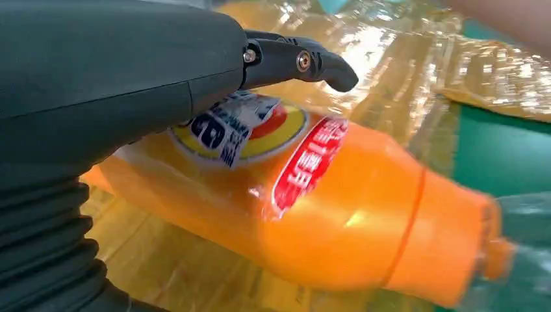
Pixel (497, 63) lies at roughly 9.1 in from the camera.
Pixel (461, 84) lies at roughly 8.5 in from the camera.
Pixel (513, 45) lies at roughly 9.6 in from the camera.
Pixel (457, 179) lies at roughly 6.5 in from the camera.
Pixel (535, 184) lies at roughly 6.4 in from the camera.
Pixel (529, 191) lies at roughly 6.2 in from the camera.
